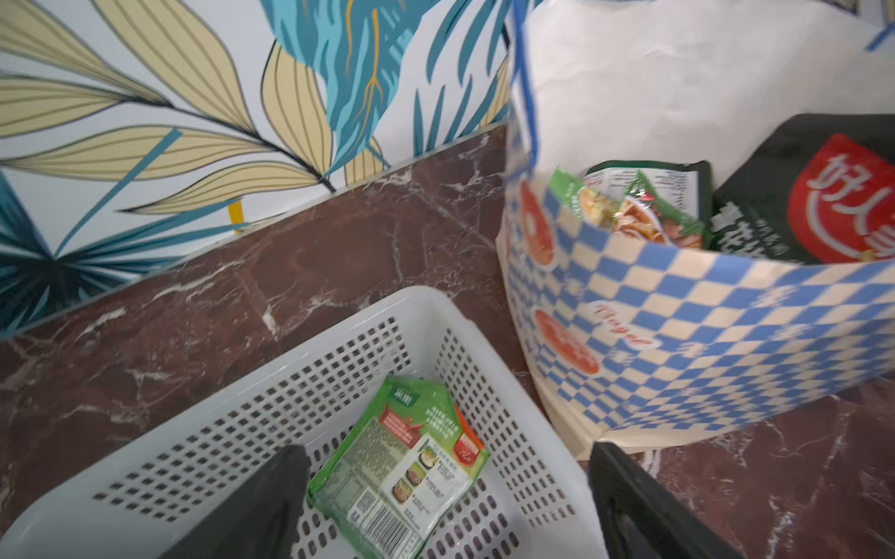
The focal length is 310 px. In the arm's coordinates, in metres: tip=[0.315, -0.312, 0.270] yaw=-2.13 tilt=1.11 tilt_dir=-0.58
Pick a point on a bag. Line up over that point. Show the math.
Bag: at (676, 344)
Where the gripper would land: (440, 502)
Offset right in the image ≈ 0.108 m
Offset up in the image ≈ 0.048 m
Image right, in the arm's axes = (cos(yaw), sin(yaw)) = (cos(-2.13), sin(-2.13)) = (-0.531, -0.848)
Image up, in the arm's axes = (-sin(yaw), cos(yaw)) = (0.848, -0.531)
Move = offset right × image right + offset up × image up = 0.108 × (-0.531, -0.848) + 0.048 × (0.848, -0.531) = (-0.017, -0.117) m
New position = tip + move = (0.315, -0.312) + (-0.017, -0.117) = (0.298, -0.429) m
Distance to move = √((-0.017)² + (-0.117)²) = 0.118 m
Lined up before moving (within 0.02 m)? 0.118 ≥ 0.02, so no
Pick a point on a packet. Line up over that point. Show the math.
Packet: at (408, 460)
Where the gripper would land: (440, 502)
Offset right in the image ≈ -0.031 m
Offset up in the image ≈ 0.033 m
Image right, in the arm's axes = (cos(yaw), sin(yaw)) = (cos(-2.13), sin(-2.13)) = (-0.531, -0.848)
Image up, in the arm's axes = (-sin(yaw), cos(yaw)) = (0.848, -0.531)
Move = offset right × image right + offset up × image up = -0.031 × (-0.531, -0.848) + 0.033 × (0.848, -0.531) = (0.044, 0.009) m
New position = tip + move = (0.315, -0.312) + (0.044, 0.009) = (0.359, -0.303) m
Distance to move = √(0.044² + 0.009²) = 0.045 m
Lined up before moving (within 0.02 m)? 0.045 ≥ 0.02, so no
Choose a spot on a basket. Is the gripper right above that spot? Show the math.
Basket: at (138, 499)
Where the gripper would land: (440, 502)
Offset right in the image ≈ -0.239 m
Offset up in the image ≈ 0.000 m
Image right, in the arm's axes = (cos(yaw), sin(yaw)) = (cos(-2.13), sin(-2.13)) = (-0.531, -0.848)
Image up, in the arm's axes = (-sin(yaw), cos(yaw)) = (0.848, -0.531)
Move = offset right × image right + offset up × image up = -0.239 × (-0.531, -0.848) + 0.000 × (0.848, -0.531) = (0.127, 0.203) m
New position = tip + move = (0.315, -0.312) + (0.127, 0.203) = (0.442, -0.109) m
Distance to move = √(0.127² + 0.203²) = 0.239 m
Lined up (within 0.02 m)? 0.239 ≥ 0.02, so no
